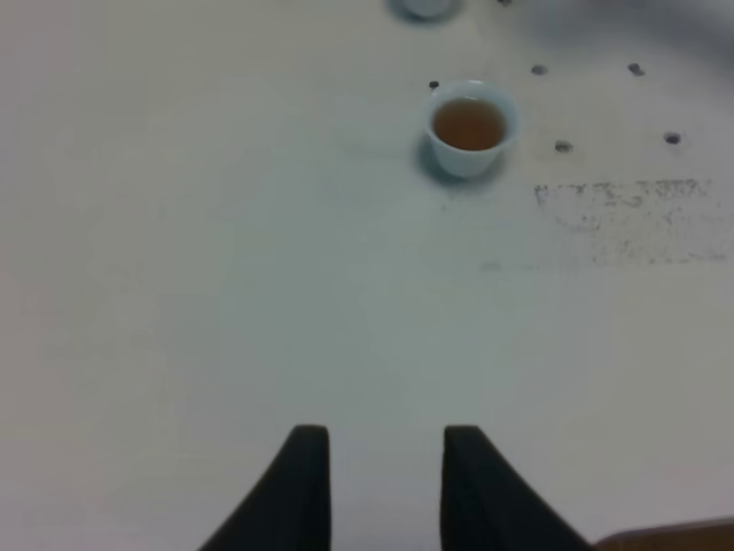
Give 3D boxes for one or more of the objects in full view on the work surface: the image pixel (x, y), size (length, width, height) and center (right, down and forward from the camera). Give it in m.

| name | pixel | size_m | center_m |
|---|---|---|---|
| white cup | [459, 163] | [0.052, 0.052, 0.037] | [0.062, -0.083, 0.421] |

